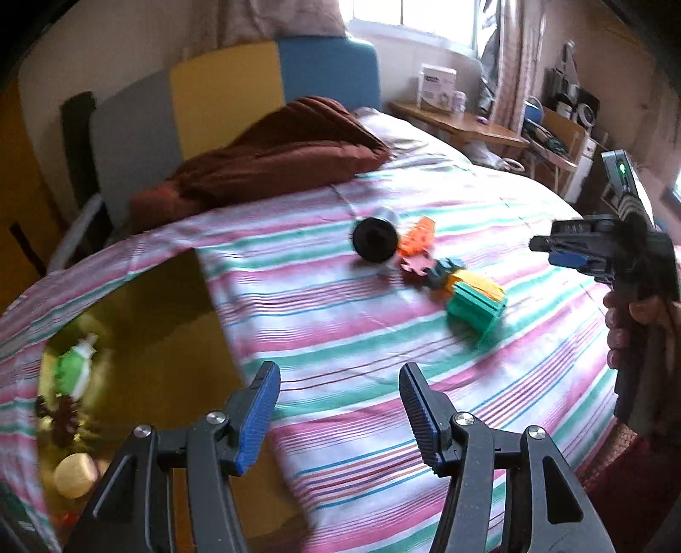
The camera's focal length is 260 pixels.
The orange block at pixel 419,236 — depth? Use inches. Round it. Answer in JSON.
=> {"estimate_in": 12}
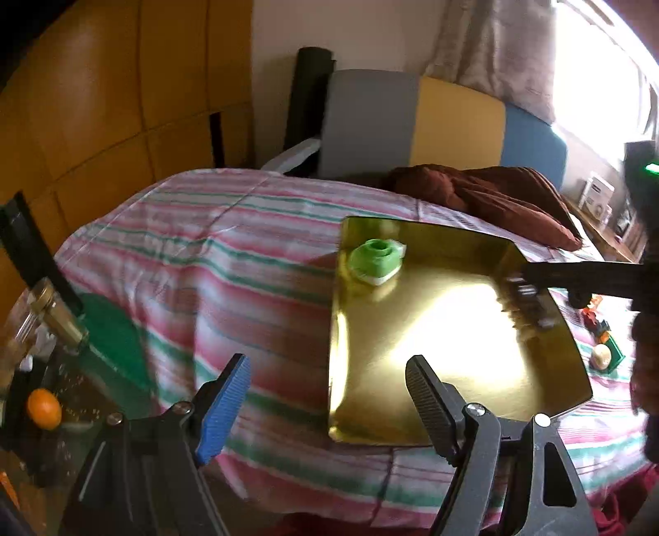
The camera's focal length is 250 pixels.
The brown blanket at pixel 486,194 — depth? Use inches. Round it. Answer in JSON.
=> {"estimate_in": 18}
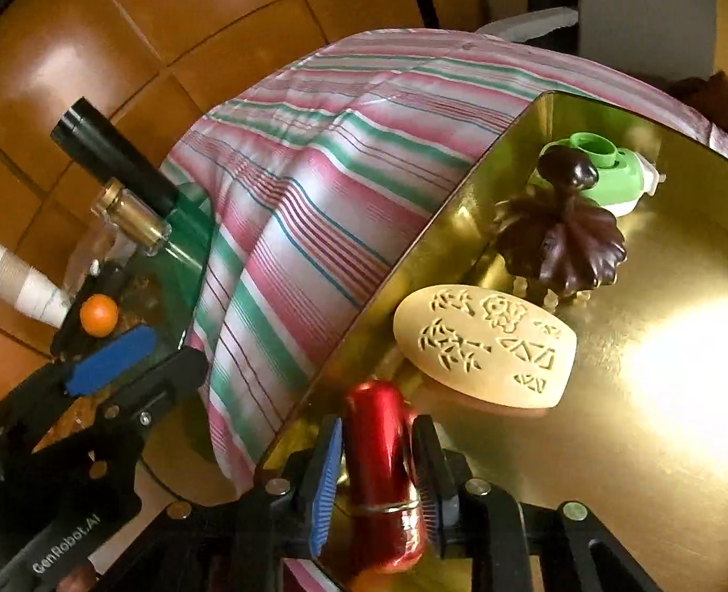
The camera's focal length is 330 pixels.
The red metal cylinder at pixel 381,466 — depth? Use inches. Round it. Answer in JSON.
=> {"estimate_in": 4}
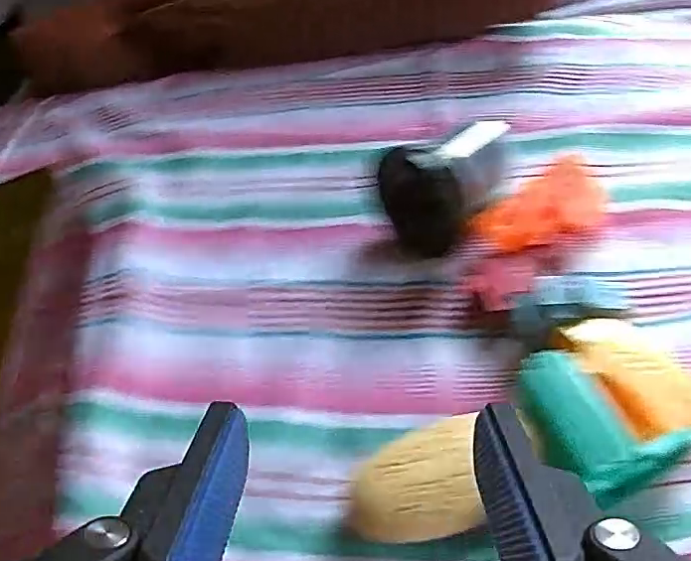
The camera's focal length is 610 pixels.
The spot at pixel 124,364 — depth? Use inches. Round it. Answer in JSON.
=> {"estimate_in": 11}
